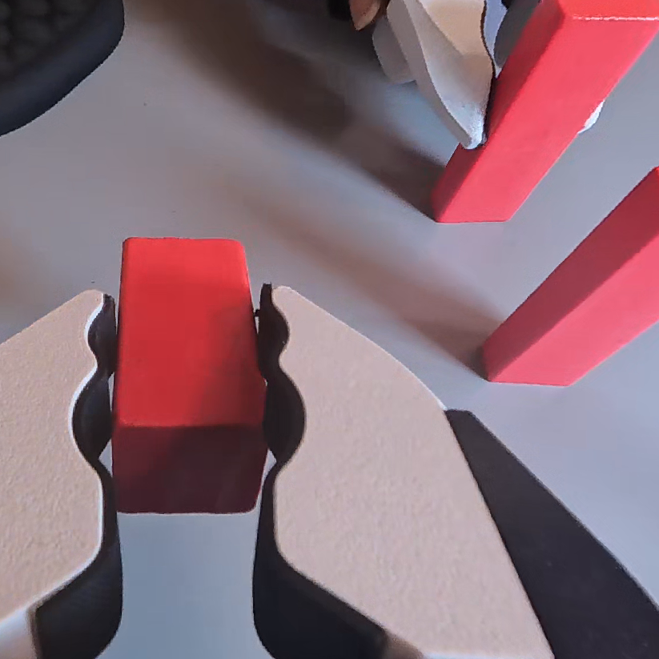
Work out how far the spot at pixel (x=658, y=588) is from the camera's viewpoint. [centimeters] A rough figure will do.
22
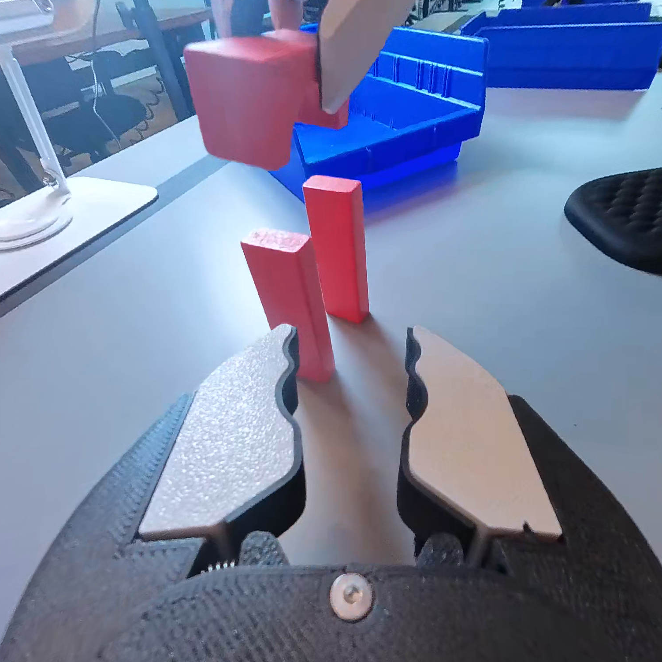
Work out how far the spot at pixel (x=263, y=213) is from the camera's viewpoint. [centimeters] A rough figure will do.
37
